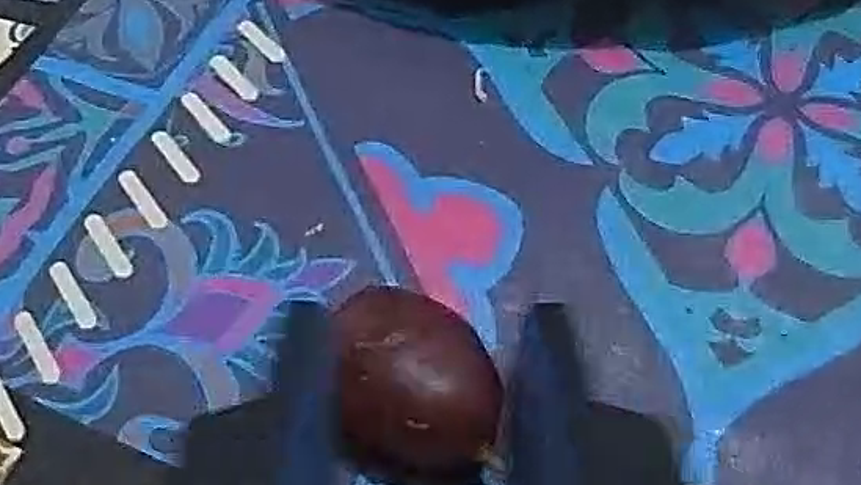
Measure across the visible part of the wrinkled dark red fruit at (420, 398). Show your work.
Actual size: about 2.4 cm
Opposite edges: (411, 291), (427, 477)
Apparent size = sqrt((427 - 411)^2 + (477 - 291)^2) = 187 px
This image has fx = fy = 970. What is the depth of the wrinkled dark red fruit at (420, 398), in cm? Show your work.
Distance = focal length * actual size / apparent size = 970 * 2.4 / 187 = 12.4 cm
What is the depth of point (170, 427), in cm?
12.3
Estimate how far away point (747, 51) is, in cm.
16.8
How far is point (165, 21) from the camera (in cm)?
18.4
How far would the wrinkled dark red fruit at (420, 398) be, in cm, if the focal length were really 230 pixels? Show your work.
Distance = focal length * actual size / apparent size = 230 * 2.4 / 187 = 3.0 cm
